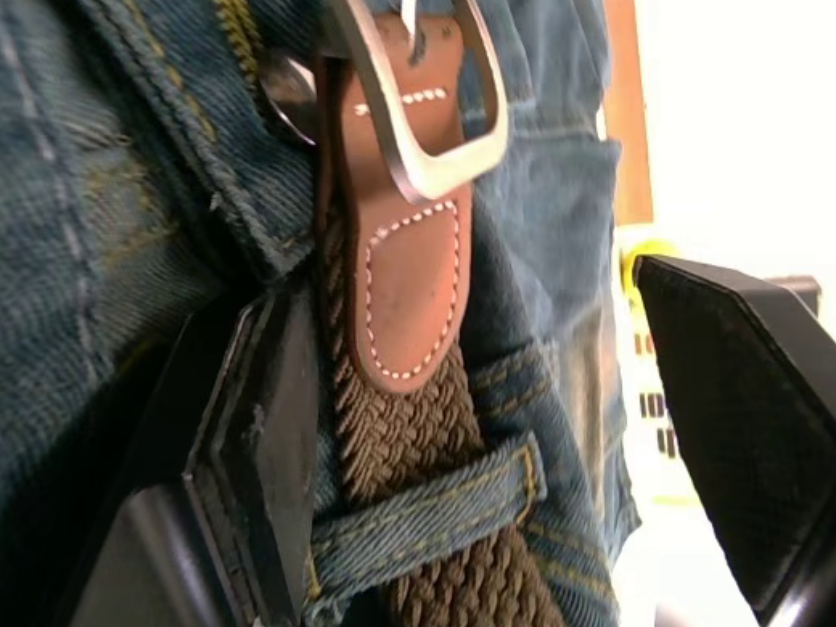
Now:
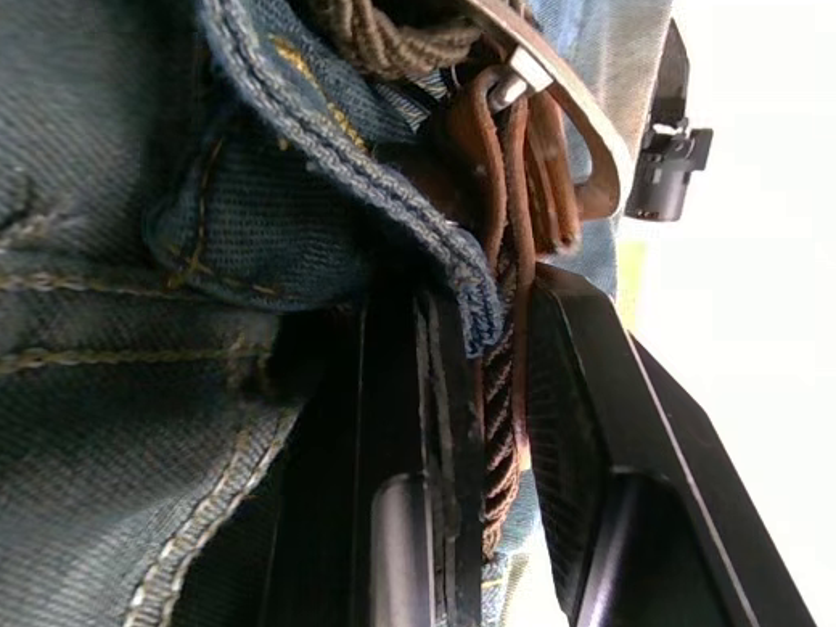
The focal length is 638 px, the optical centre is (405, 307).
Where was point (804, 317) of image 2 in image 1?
[804, 32]
